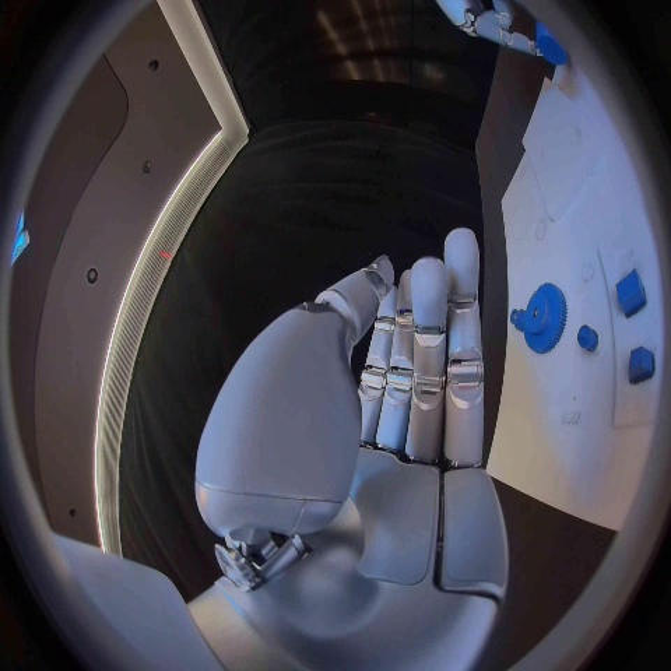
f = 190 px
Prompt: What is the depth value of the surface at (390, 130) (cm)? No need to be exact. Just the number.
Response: 80

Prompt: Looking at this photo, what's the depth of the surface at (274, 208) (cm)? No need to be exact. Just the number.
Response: 83

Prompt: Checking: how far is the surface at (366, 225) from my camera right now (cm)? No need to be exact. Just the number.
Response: 69

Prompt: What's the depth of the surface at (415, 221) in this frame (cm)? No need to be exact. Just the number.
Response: 65

